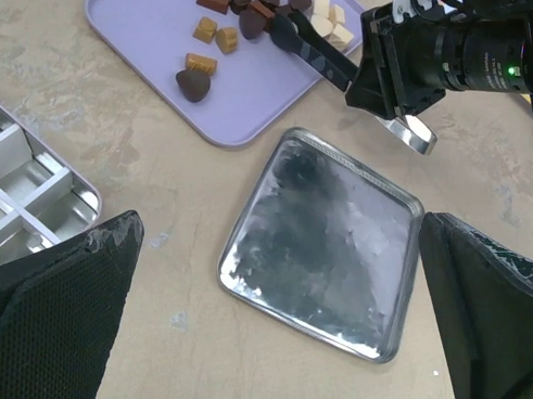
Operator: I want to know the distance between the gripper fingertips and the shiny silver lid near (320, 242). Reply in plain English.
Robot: 0.318 meters away.
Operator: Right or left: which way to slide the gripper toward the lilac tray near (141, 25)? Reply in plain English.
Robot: Left.
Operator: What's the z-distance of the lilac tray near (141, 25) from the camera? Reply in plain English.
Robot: Maybe 0.486 meters.
